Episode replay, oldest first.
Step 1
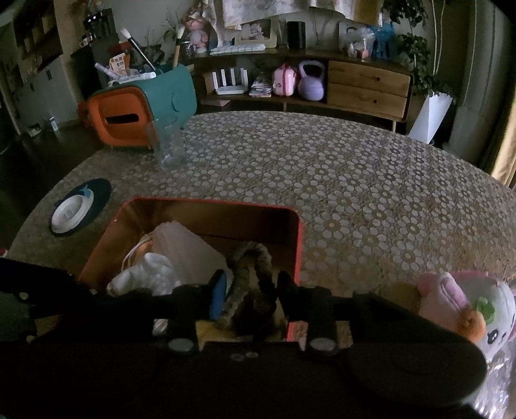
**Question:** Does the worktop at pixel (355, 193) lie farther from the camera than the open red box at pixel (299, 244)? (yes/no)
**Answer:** Yes

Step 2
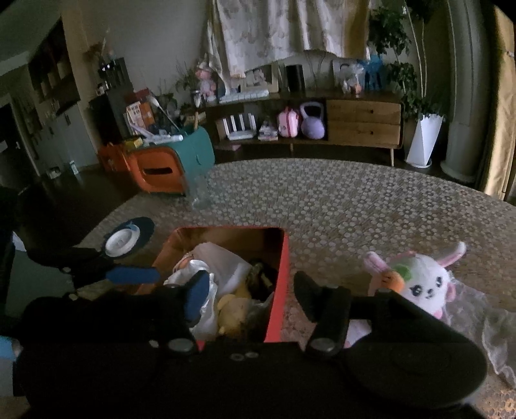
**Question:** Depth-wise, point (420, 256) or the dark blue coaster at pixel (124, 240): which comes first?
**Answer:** Point (420, 256) is closer to the camera.

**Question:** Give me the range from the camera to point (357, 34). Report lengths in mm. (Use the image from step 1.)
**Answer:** Estimated at 1003 millimetres.

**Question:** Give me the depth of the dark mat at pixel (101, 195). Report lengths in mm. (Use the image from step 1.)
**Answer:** Roughly 343 millimetres.

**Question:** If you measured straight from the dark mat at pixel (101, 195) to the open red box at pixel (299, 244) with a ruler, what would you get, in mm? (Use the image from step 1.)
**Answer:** It's about 339 millimetres.

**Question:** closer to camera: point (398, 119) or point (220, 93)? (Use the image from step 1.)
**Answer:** That's point (398, 119).

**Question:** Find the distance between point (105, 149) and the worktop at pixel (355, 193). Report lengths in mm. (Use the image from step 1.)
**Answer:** It's about 529 millimetres.

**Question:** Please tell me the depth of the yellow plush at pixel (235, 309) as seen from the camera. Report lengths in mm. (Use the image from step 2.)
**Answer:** 259 millimetres.

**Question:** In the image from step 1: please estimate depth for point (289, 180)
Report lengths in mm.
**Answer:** 326 millimetres from the camera.

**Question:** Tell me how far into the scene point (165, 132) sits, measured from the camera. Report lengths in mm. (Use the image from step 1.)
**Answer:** Roughly 324 millimetres from the viewpoint.

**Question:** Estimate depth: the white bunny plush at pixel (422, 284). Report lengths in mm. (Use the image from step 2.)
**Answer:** I'd say 194 millimetres.

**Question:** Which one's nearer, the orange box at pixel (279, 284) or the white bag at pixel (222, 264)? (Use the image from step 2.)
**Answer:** The orange box, by the look of it.

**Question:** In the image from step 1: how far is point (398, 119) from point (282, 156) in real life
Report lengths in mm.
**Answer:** About 1271 millimetres apart.

